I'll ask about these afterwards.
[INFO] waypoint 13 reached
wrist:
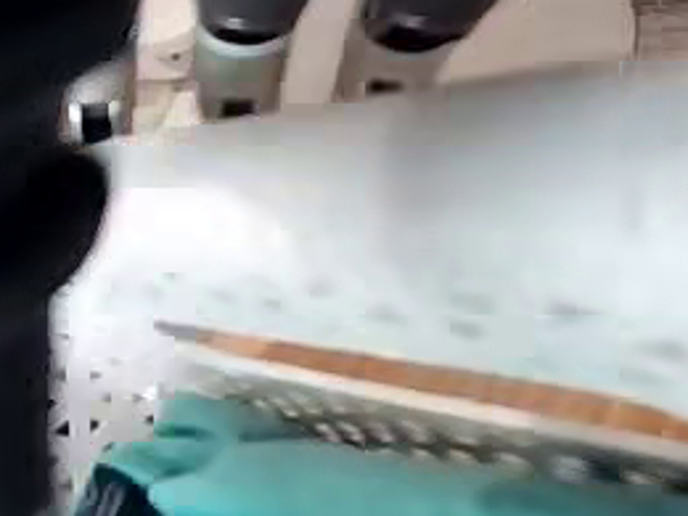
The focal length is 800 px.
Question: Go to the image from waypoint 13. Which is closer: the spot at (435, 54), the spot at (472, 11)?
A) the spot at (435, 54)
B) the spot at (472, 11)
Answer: B

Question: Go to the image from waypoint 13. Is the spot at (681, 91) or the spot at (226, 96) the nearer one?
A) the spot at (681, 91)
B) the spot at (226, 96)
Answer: A

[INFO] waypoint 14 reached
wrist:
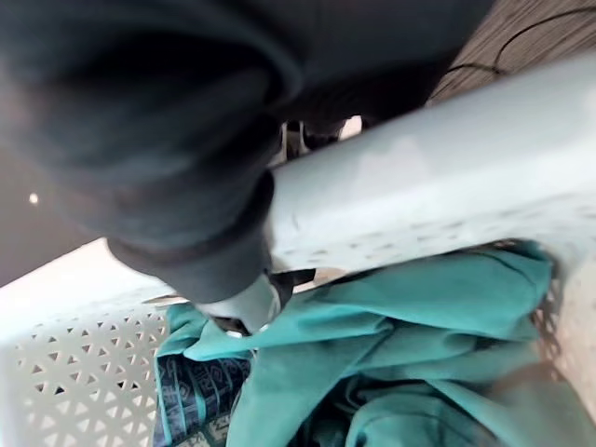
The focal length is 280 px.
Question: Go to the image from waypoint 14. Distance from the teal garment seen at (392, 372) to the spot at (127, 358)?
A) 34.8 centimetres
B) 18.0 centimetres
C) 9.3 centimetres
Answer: B

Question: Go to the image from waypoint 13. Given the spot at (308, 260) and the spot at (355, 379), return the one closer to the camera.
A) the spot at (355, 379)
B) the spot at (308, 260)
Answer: B

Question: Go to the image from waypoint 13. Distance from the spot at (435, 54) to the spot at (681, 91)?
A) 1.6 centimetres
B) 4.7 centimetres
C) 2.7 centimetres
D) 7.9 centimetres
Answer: B

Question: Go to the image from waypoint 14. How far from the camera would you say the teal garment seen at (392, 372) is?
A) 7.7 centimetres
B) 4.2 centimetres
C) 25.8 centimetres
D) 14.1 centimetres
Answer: D

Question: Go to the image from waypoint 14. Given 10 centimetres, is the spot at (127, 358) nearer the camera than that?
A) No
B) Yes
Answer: A

